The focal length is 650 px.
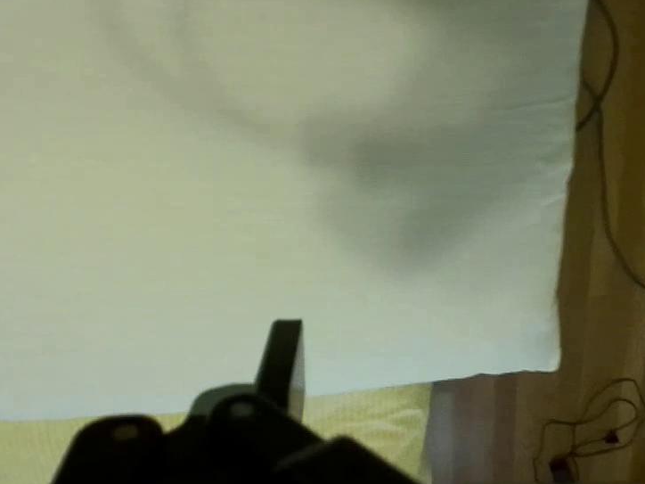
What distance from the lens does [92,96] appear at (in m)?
0.401

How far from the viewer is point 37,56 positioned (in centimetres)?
39.0

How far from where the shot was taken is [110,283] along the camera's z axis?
0.464 metres

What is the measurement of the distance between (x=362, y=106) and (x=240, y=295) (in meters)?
0.160

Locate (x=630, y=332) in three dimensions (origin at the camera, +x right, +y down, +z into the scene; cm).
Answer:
(81.2, 23.8, 167.4)

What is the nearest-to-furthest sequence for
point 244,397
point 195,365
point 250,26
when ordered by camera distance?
point 244,397
point 250,26
point 195,365

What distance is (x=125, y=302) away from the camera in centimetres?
47.2

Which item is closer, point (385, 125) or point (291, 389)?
point (291, 389)

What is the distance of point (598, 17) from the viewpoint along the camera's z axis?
4.501ft

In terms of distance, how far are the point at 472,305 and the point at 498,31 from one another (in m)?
0.203

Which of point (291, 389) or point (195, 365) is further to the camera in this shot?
point (195, 365)

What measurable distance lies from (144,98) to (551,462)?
1.819 metres

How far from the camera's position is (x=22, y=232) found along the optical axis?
443 mm

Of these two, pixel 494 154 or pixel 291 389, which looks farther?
pixel 494 154

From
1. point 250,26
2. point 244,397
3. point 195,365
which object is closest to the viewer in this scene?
point 244,397

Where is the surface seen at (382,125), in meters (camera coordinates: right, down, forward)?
(0.039, -0.076, 0.426)

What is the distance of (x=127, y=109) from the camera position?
406 millimetres

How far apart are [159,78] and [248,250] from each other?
126mm

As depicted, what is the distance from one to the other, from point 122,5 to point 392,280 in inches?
9.86

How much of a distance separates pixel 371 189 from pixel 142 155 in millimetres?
149

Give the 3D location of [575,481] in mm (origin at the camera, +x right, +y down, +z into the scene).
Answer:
(758, 721, 1902)

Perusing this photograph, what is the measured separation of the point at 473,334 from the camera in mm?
517

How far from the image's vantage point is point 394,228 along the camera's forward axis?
461 mm
